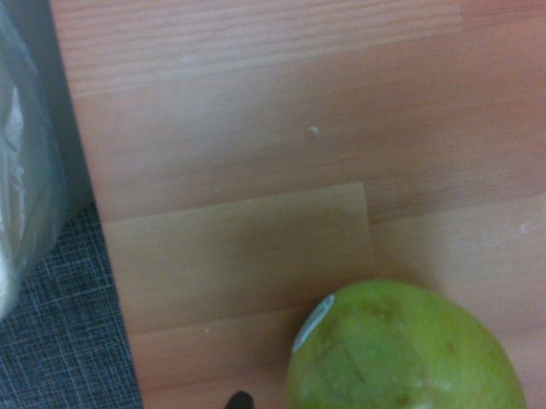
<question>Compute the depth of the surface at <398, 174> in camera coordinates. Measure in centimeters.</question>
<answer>Its depth is about 17.0 centimeters.</answer>
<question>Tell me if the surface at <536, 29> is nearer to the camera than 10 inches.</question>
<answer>Yes.</answer>
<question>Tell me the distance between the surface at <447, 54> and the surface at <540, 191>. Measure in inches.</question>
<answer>Roughly 2.2 inches in a straight line.</answer>
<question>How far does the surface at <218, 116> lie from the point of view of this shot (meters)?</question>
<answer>I'd estimate 0.166 meters.</answer>
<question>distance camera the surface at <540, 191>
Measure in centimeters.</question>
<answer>The surface at <540, 191> sits about 17.2 centimeters away.</answer>
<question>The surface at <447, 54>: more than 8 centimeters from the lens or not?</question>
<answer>Yes.</answer>
